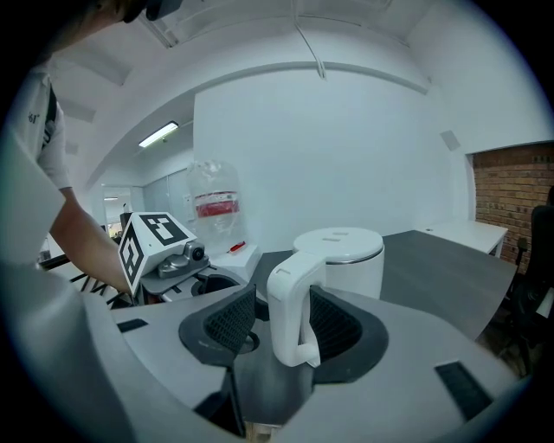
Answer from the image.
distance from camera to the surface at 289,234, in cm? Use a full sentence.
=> From the viewpoint of this photo, the surface at 289,234 is 84.6 centimeters away.
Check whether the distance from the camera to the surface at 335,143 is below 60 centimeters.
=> No.
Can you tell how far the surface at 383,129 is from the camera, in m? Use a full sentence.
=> The surface at 383,129 sits 0.674 meters from the camera.
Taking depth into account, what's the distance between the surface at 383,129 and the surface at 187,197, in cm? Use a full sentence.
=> The segment joining the surface at 383,129 and the surface at 187,197 has a length of 380.4 centimeters.
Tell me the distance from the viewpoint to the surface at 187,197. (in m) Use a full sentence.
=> Along the camera's viewing axis, the surface at 187,197 is 2.903 meters out.
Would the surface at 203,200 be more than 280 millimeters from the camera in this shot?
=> Yes.
